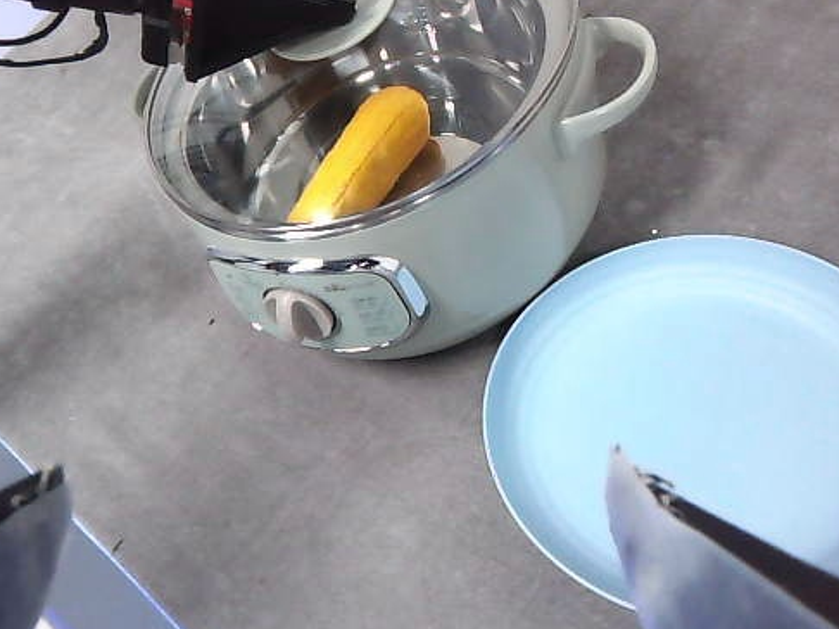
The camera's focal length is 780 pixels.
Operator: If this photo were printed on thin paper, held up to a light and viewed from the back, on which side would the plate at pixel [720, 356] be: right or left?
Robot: left
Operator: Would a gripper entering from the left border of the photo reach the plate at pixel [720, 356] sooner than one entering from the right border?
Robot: no
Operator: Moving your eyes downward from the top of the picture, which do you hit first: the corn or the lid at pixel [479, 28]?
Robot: the lid
